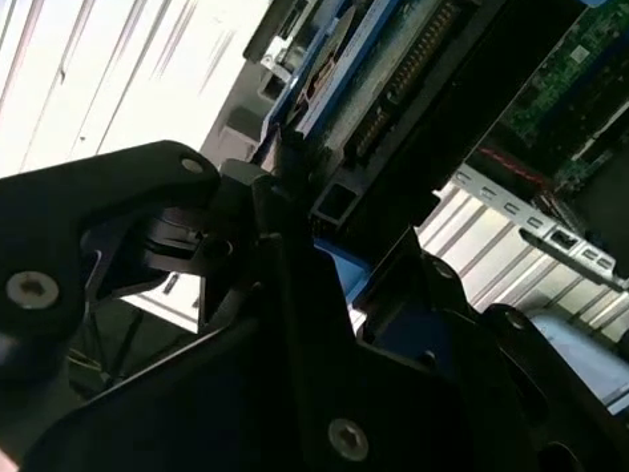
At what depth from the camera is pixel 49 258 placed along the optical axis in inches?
2.85

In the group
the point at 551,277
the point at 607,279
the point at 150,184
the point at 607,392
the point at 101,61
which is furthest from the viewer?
the point at 607,392

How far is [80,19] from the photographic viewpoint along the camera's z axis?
18.40 inches

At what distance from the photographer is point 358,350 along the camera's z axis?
83mm

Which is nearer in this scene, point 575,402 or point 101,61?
point 575,402

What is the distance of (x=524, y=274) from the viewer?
2.045 feet

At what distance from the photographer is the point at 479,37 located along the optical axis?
0.107m

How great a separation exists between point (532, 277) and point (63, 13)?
1.865 ft

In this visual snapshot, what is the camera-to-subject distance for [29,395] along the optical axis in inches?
2.56

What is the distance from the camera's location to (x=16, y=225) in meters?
0.074

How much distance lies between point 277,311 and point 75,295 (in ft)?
0.097

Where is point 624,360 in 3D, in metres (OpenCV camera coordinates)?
(0.388, 0.156, 0.671)

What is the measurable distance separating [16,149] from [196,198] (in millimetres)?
531

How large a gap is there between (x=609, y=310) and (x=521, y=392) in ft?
2.078

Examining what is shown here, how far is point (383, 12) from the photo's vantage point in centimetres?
13.9

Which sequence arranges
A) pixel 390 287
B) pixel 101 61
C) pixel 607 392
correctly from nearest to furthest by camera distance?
pixel 390 287 → pixel 101 61 → pixel 607 392

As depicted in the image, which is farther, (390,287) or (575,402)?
(390,287)

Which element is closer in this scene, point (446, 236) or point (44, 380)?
point (44, 380)

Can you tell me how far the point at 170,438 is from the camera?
2.46 inches

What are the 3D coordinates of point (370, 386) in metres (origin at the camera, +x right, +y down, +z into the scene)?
(0.008, 0.021, 0.076)

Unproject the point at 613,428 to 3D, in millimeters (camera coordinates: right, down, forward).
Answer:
(55, 36, 99)

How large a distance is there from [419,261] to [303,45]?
22.9cm
